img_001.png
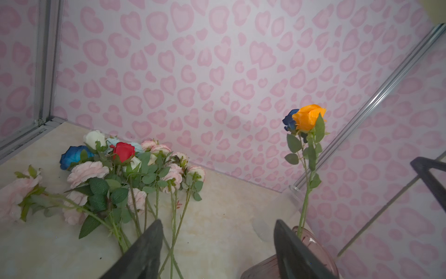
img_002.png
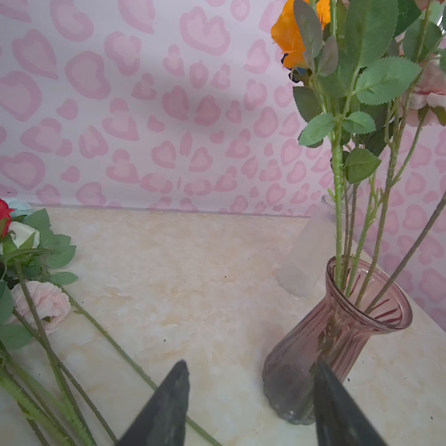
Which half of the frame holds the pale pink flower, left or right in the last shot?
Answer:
left
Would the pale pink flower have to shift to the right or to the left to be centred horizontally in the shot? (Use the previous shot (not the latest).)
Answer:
right
